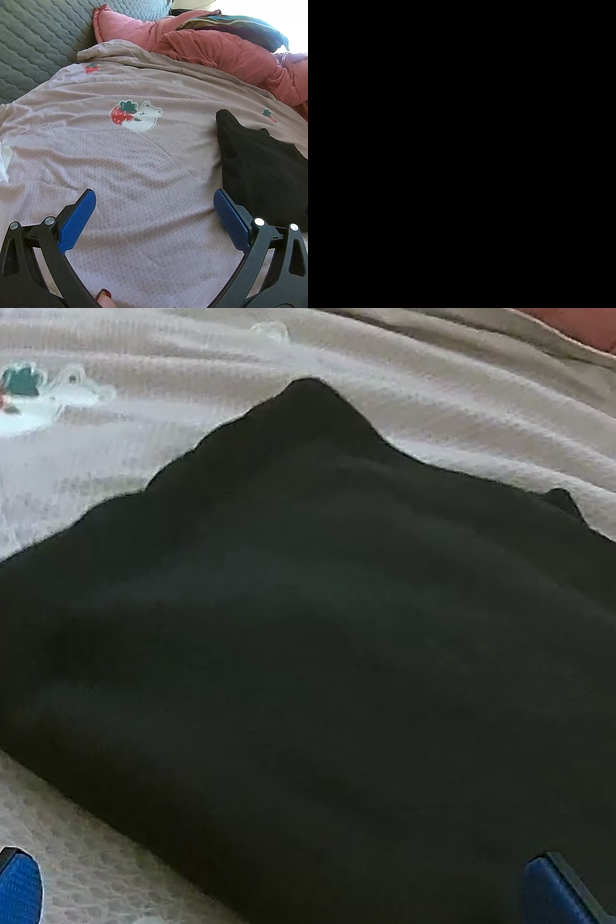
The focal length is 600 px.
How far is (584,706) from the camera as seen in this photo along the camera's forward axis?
17.1 centimetres

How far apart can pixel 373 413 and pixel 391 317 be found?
0.188m

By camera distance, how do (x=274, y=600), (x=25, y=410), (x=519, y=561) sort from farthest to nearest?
(x=25, y=410) > (x=519, y=561) > (x=274, y=600)

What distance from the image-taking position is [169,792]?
5.17 inches

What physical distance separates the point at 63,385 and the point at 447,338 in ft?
0.973

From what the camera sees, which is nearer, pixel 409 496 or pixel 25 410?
pixel 409 496

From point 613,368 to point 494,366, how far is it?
0.103 m

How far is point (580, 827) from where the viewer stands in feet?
0.450

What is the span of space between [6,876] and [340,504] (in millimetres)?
169

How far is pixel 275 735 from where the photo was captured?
14.6 centimetres

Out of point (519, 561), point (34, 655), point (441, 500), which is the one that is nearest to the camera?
point (34, 655)

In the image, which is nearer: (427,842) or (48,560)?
(427,842)

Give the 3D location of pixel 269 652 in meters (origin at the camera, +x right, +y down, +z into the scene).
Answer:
(-0.011, 0.010, 0.164)

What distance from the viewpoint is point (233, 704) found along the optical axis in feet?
0.500

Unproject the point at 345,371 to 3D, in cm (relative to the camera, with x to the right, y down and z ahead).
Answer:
(2.6, -16.7, 38.1)

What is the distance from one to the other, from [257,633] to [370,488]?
3.54 inches

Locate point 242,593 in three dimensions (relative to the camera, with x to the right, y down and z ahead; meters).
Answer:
(-0.020, -0.007, 0.185)

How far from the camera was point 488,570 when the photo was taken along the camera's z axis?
212 mm

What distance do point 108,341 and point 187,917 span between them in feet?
1.259

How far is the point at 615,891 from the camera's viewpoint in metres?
0.125

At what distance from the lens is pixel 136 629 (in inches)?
6.63

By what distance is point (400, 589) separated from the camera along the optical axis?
18.8cm
